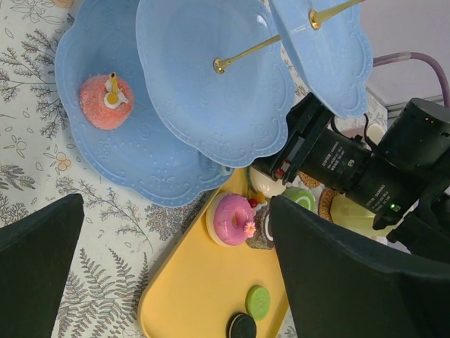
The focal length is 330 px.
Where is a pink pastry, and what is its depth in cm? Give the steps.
Pixel: (230, 213)
Edge pixels: (231, 194), (231, 245)
Apparent span = 245 - 194 = 51 px
Actual span ≈ 6.3 cm
Distance from the camera = focal length × actual span / apparent span = 330 × 6.3 / 51 = 40.8 cm
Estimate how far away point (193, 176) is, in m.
0.397
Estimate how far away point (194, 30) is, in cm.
29.6
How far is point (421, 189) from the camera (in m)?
0.310
